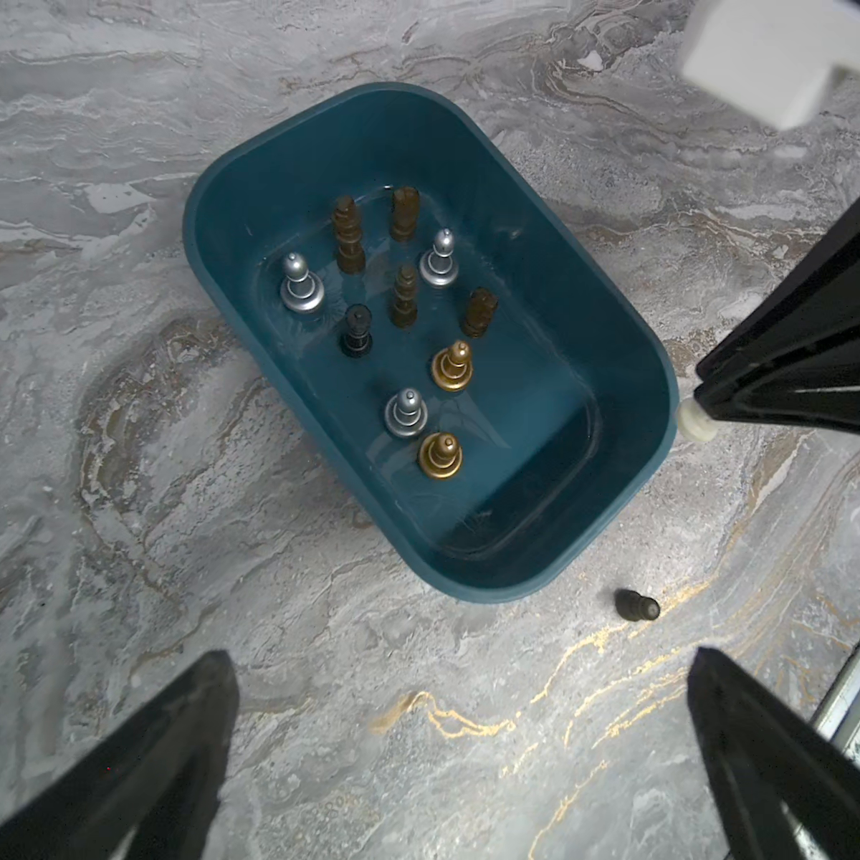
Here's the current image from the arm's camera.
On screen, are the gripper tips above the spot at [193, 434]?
No.
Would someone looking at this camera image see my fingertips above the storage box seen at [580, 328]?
No.
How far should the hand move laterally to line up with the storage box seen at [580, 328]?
The side-to-side move that centers the gripper on the storage box seen at [580, 328] is 0.065 meters right.
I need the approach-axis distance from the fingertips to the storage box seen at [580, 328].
The remaining forward travel before the fingers are even with the storage box seen at [580, 328] is 0.207 meters.
